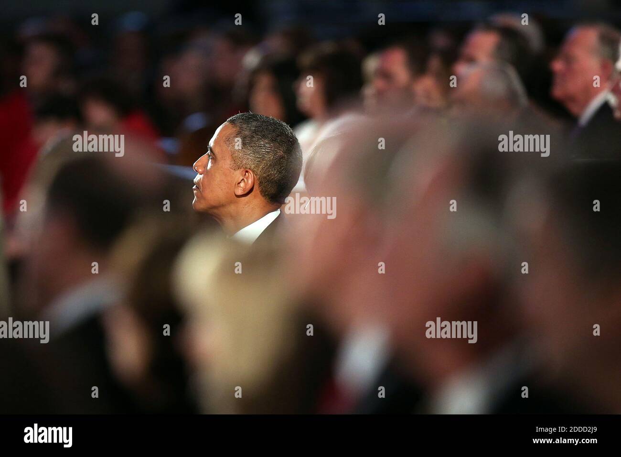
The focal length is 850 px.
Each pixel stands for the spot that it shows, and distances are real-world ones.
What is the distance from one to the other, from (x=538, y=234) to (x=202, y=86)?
5.24 ft

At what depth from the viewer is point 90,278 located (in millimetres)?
3098

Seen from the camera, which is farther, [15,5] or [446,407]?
[15,5]

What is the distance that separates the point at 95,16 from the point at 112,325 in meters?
2.13

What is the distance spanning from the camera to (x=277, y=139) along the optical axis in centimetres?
233

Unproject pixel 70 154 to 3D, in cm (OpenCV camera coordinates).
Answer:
(-91, -28, 321)

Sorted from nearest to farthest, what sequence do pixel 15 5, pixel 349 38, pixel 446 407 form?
1. pixel 446 407
2. pixel 349 38
3. pixel 15 5

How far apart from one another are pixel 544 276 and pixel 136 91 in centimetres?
193

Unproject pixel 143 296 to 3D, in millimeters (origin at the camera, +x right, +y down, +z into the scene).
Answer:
(-602, 243, 3053)

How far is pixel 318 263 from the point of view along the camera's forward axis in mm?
2918

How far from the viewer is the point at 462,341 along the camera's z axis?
291cm

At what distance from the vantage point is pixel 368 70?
3.21 m

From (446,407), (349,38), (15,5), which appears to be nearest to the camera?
(446,407)

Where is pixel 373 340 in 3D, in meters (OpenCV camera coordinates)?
(0.21, 0.38, 2.88)

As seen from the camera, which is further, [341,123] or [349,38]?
[349,38]

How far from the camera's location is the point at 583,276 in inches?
109

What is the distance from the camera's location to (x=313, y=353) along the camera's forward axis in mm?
2957

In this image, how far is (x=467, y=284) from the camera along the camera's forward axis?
2910 millimetres

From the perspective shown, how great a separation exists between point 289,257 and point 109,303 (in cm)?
72

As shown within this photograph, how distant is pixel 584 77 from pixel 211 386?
5.58ft

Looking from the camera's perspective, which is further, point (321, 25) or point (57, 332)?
point (321, 25)

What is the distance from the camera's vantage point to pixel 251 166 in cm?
233

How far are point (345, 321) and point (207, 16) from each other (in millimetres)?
1883
